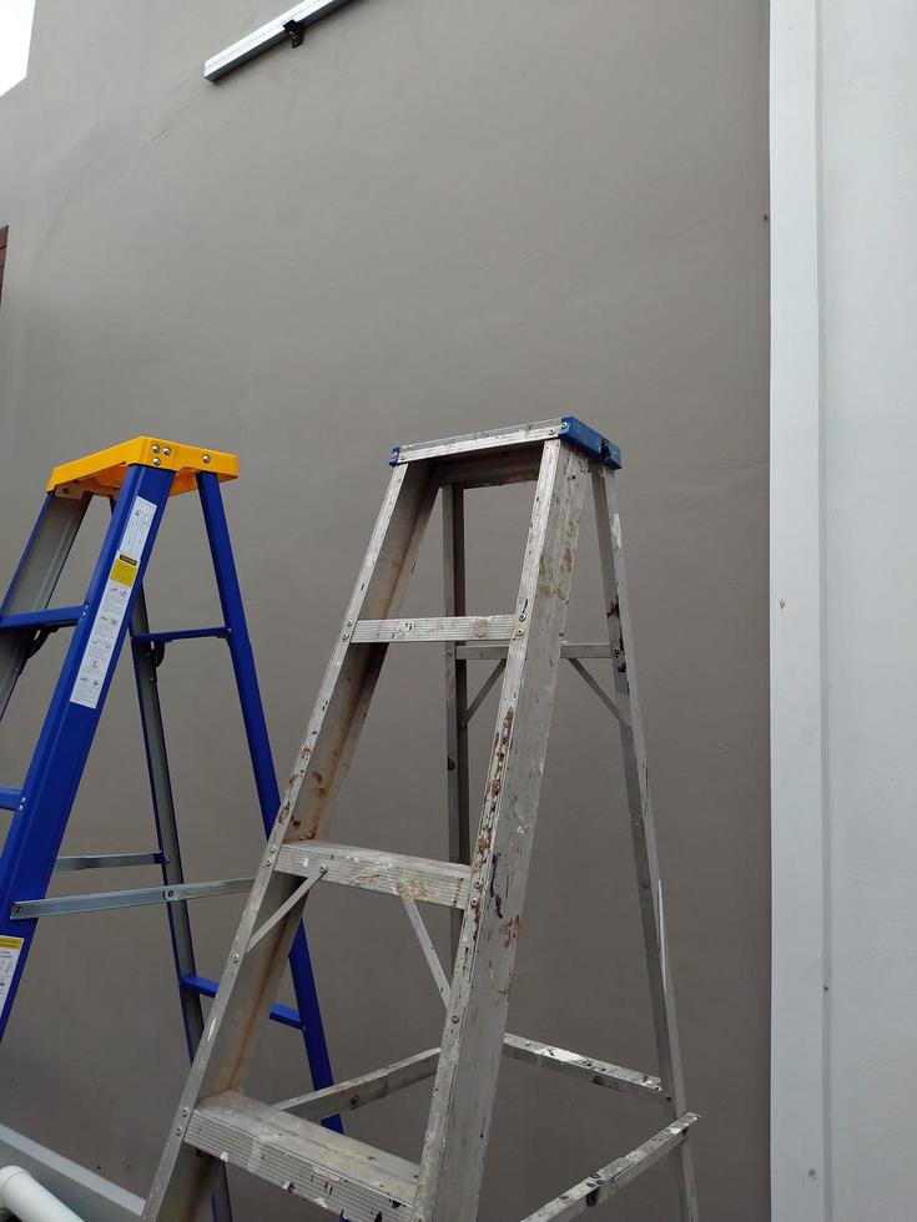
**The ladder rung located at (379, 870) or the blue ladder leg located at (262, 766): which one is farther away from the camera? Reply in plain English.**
The blue ladder leg is further away.

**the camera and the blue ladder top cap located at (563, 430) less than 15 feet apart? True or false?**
true

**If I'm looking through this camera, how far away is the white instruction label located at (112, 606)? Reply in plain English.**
Approximately 7.2 feet.

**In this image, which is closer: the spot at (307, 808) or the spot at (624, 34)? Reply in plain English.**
The spot at (307, 808) is in front.

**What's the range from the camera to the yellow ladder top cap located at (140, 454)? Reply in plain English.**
It's roughly 7.5 feet from the lens.

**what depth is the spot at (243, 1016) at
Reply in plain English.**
Its depth is about 6.5 feet.

